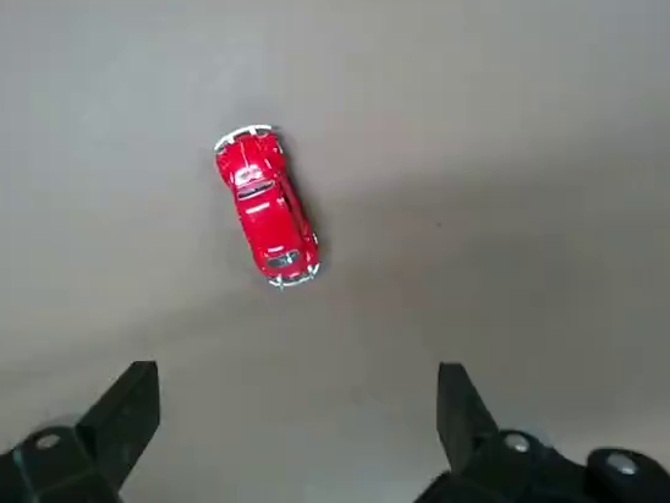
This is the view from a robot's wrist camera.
How far must the jaws travel forward to reach the level of the red car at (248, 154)? A rough figure will do.
Roughly 18 centimeters
Does the ray from the fingers go within 4.6 centimeters of the red car? Write 1 for yes and 0 for no.
0
